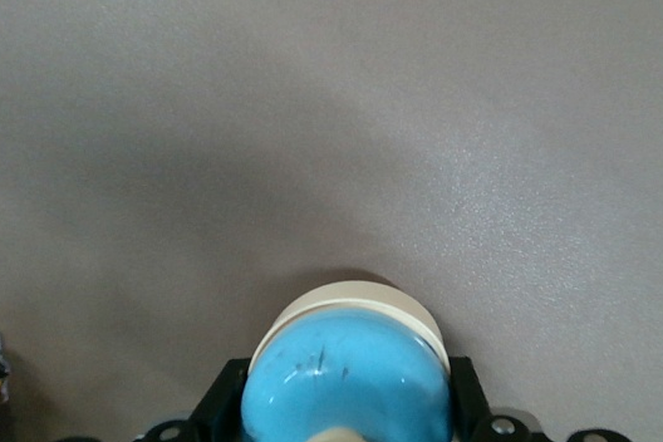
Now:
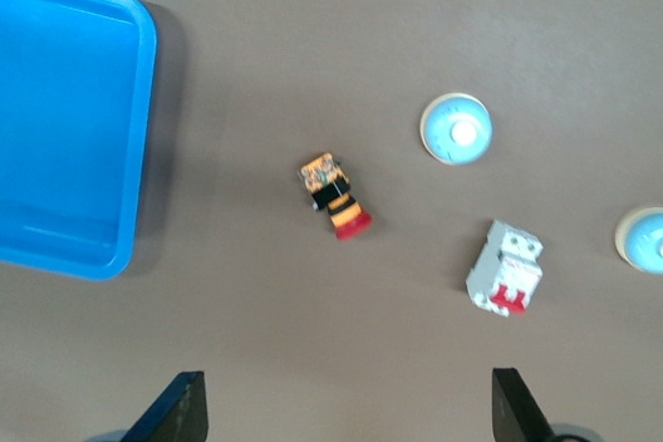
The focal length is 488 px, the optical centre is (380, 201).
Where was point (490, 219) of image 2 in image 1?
out of view
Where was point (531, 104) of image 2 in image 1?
[566, 392]
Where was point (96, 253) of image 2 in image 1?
out of view
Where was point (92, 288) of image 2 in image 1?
out of view
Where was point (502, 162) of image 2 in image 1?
out of view
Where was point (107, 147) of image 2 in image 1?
out of view
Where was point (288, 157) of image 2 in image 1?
out of view
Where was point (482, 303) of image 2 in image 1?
out of view
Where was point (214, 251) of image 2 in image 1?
out of view
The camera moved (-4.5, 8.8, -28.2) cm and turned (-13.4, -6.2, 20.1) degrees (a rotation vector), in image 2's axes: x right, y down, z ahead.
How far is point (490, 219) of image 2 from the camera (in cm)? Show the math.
Same point in image 1: out of view, so can't triangulate
Depth by eye: about 47.7 cm
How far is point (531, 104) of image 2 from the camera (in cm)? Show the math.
Same point in image 1: (566, 392)
Lens distortion: small
Without the rotation = (566, 392) rotated by (13.4, 6.2, -20.1) degrees = (654, 195)
Parallax in x = 654 - 531 = 123 px
Pixels from centre = 654 - 380 = 274 px
Depth = (focal length * move right - pixels from centre * move ahead) / parallax = (488 * (-4.5) - 274 * (-28.2)) / 123 = (-2196 - (-7726.8)) / 123 = 5530.8 / 123 = 45.0 cm
